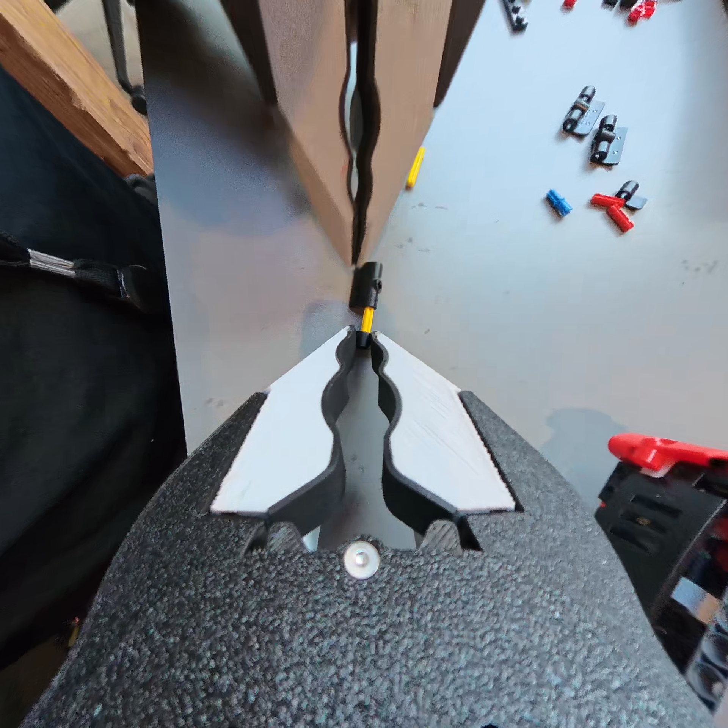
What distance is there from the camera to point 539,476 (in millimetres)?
71

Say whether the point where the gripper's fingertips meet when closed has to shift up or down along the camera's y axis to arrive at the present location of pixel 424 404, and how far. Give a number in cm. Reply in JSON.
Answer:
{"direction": "down", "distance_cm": 2.6}

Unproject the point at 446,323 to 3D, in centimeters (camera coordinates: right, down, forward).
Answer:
(4.3, -2.1, 15.9)

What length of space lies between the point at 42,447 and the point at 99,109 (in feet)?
2.995

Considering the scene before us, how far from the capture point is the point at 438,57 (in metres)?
0.102

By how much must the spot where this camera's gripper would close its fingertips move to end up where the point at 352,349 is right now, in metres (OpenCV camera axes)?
(-0.004, 0.008, -0.019)

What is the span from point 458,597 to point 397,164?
13.3 centimetres

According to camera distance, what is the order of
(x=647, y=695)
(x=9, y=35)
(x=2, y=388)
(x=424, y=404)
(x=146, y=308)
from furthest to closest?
(x=9, y=35), (x=146, y=308), (x=2, y=388), (x=424, y=404), (x=647, y=695)

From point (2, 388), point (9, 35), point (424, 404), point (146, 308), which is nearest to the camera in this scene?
point (424, 404)

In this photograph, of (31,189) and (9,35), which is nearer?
(31,189)

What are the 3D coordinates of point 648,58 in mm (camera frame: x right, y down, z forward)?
(166, -178, 178)

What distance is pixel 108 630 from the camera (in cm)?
4.7

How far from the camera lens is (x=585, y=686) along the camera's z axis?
0.128 feet

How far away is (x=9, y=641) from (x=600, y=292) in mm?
374

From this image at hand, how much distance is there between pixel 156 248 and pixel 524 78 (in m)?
0.247

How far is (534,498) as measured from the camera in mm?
66

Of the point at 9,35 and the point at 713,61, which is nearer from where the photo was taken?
the point at 713,61

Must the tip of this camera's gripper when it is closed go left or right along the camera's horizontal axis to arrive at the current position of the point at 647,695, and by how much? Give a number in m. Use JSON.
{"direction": "right", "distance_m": 0.036}

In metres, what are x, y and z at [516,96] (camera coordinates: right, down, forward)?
(0.089, -0.155, 0.178)

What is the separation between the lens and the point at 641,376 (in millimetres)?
151

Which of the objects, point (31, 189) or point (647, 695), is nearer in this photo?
point (647, 695)

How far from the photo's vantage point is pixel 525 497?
2.60 inches

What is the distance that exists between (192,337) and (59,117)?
0.888m

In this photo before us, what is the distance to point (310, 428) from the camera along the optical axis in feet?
0.271

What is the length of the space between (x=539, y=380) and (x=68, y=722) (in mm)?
173

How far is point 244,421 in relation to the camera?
0.085 metres

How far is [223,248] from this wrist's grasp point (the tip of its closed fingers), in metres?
0.093
